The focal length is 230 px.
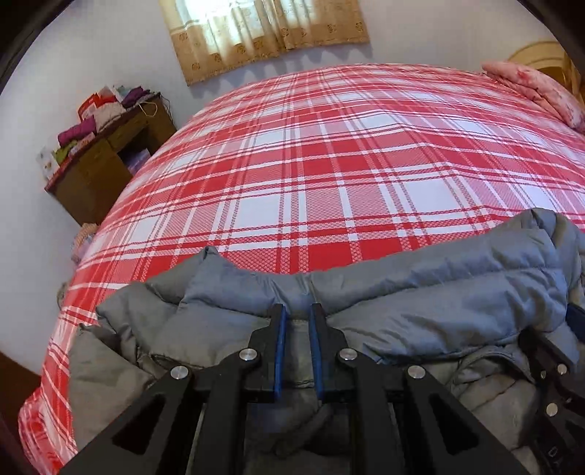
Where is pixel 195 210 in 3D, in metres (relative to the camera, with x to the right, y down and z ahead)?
(-0.111, -0.046, 0.231)

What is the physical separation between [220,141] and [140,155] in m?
1.604

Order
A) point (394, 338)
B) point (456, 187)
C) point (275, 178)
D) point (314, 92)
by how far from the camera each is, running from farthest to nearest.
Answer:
point (314, 92)
point (275, 178)
point (456, 187)
point (394, 338)

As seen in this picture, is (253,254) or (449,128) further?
(449,128)

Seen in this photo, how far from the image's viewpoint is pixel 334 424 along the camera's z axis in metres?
0.068

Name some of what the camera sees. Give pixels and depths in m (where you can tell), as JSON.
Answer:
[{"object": "brown desk", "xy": [98, 164]}, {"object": "curtain", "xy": [263, 33]}, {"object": "grey-blue puffer jacket", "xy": [438, 292], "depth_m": 0.085}, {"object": "red plaid bed", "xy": [329, 164], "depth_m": 0.226}]

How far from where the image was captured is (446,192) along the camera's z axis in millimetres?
164

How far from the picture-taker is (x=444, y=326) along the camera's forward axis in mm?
72

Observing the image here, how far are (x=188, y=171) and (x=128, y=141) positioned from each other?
1.518 meters

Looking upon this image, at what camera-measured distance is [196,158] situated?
331 millimetres

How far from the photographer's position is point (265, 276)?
13.4 centimetres

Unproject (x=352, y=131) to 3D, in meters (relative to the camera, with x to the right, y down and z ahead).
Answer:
(0.077, -0.159, 0.262)

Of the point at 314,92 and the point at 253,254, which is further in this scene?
the point at 314,92

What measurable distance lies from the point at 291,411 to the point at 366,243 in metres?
0.122

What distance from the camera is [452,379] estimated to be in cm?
6.8

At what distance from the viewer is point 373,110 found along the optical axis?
0.297m

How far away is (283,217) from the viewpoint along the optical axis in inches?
7.56

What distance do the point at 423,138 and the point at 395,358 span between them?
0.855 feet
